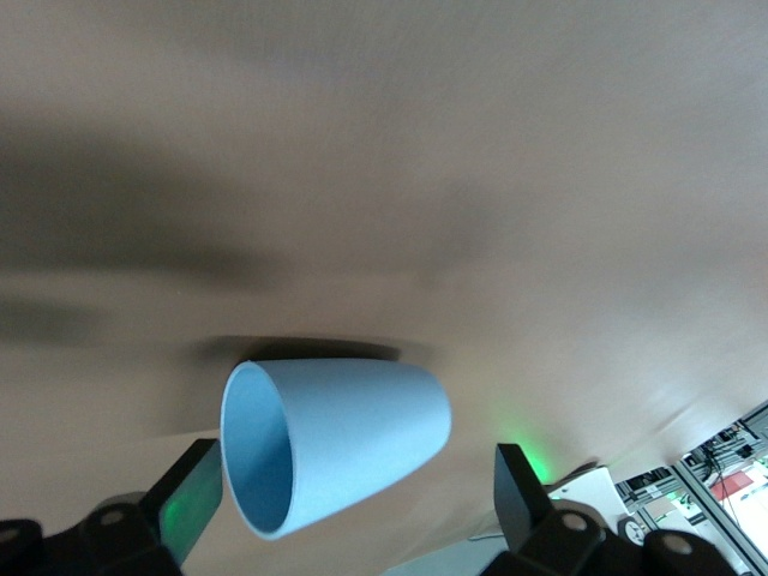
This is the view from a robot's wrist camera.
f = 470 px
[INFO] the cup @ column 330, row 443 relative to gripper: left by 1 cm / up by 0 cm / forward by 2 cm
